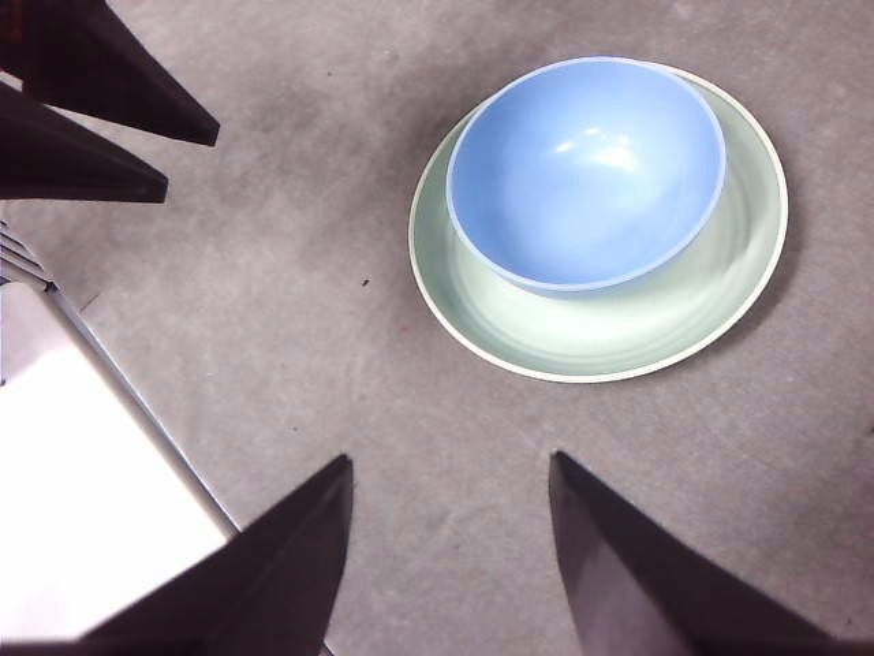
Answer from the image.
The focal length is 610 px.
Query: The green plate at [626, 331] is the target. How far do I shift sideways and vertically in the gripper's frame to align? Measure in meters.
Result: Right by 0.093 meters, then down by 0.048 meters.
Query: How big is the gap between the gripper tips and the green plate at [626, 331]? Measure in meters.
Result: 0.224 meters.
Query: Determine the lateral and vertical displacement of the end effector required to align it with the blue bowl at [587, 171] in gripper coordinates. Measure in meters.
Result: Right by 0.082 meters, then up by 0.026 meters.
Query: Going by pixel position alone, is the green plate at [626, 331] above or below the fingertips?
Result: Above.
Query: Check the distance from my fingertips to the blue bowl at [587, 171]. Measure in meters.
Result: 0.278 meters.
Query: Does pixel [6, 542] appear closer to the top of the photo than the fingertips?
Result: No.
